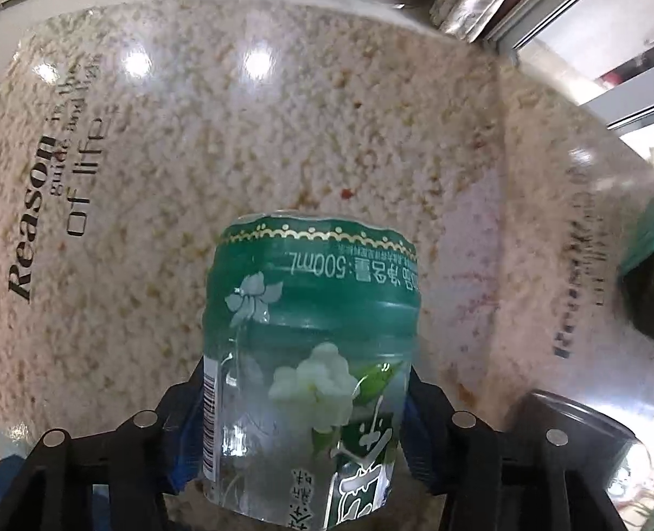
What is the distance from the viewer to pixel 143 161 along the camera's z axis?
0.14m

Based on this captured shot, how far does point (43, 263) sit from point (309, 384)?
15.3 centimetres

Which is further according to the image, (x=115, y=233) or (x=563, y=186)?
(x=563, y=186)

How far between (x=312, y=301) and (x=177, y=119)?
0.12 meters

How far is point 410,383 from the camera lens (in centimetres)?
9.3

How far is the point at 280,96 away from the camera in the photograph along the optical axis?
0.14 m

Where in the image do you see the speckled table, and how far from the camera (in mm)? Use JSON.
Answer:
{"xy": [208, 137], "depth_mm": 140}

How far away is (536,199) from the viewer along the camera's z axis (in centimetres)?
16.3

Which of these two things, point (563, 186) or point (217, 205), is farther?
point (563, 186)

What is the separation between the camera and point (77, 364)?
128 mm

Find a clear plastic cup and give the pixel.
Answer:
(311, 370)

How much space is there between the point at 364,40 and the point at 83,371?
9.06 inches

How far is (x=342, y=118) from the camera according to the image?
5.87 inches

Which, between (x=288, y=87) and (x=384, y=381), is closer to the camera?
(x=384, y=381)

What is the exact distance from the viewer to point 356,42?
15.2 centimetres

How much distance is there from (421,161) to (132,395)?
0.18m

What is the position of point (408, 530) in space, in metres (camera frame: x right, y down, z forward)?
(0.051, 0.157, 0.148)

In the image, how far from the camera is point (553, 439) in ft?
0.20

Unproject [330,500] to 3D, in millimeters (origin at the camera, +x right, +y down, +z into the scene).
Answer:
(2, 64, 75)
